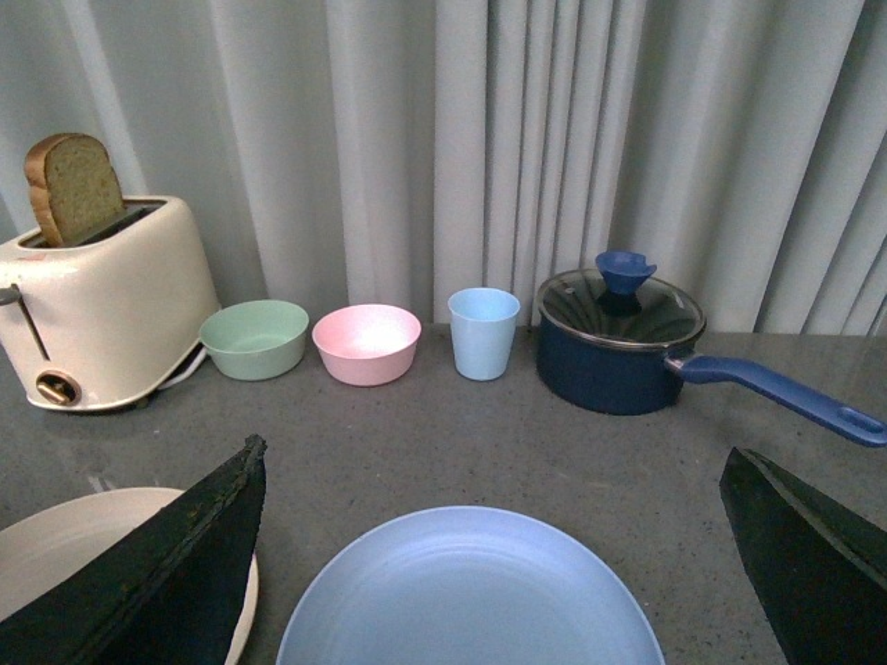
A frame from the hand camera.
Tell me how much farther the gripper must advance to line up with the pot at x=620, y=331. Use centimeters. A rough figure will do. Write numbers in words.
thirty-eight centimetres
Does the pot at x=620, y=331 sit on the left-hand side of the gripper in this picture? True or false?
false
